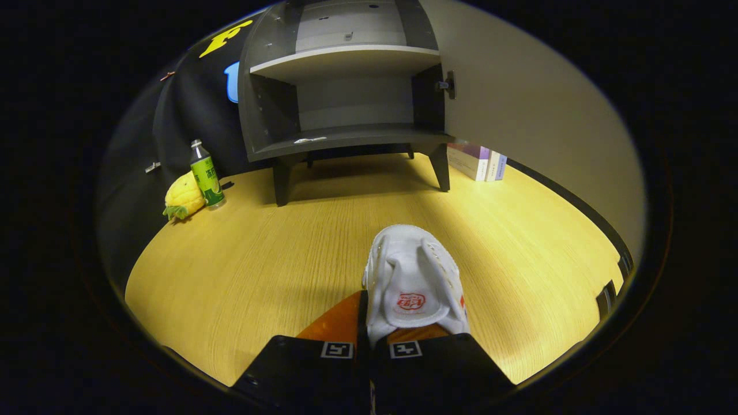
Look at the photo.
Question: At what distance from the camera does the wooden tabletop at (x=259, y=260) appear in m? Just the number.
Answer: 0.225

Question: Please tell me the depth of the spot at pixel (x=245, y=322) as seen from the camera. In m, please. Just the number.
Answer: 0.138

Question: between the spot at pixel (x=493, y=196) and the spot at pixel (x=279, y=297) which is further from camera
Answer: spot at pixel (x=493, y=196)

Question: How far apart, point to point, are the spot at pixel (x=493, y=196) and the wooden tabletop at (x=259, y=260) in m? Just the number.
Answer: 0.454

